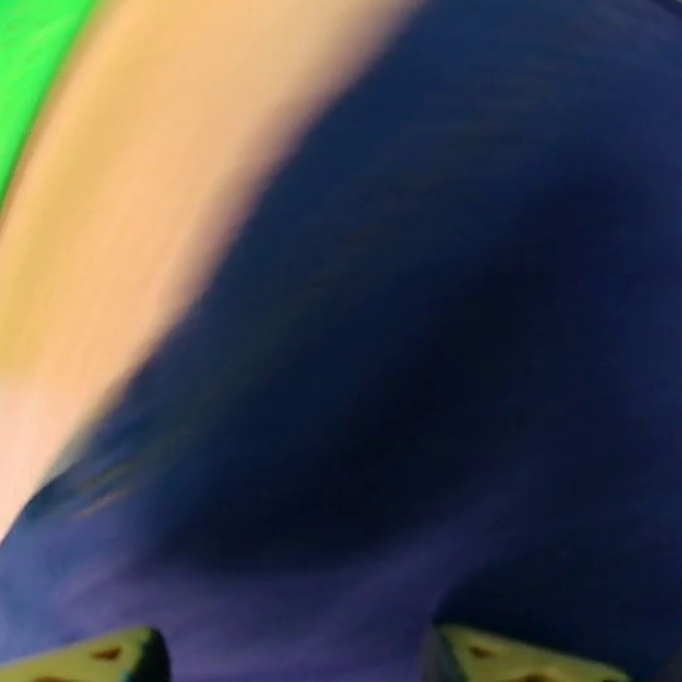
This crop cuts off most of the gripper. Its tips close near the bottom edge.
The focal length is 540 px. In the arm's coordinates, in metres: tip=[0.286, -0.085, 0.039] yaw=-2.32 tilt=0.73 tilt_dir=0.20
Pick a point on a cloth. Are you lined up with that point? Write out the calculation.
Cloth: pixel (434, 371)
Going straight down, the gripper lands at: (378, 599)
Offset right in the image ≈ 0.009 m
Offset up in the image ≈ 0.051 m
Image right, in the arm's axes = (cos(yaw), sin(yaw)) = (cos(-2.32), sin(-2.32)) = (-0.681, -0.732)
Image up, in the arm's axes = (-sin(yaw), cos(yaw)) = (0.732, -0.681)
Move = offset right · image right + offset up · image up = 0.009 · (-0.681, -0.732) + 0.051 · (0.732, -0.681) = (0.031, -0.041) m
New position = tip + move = (0.286, -0.085) + (0.031, -0.041) = (0.317, -0.126) m
Distance to move = √(0.031² + (-0.041)²) = 0.051 m
Lined up (within 0.02 m)? 0.051 ≥ 0.02, so no
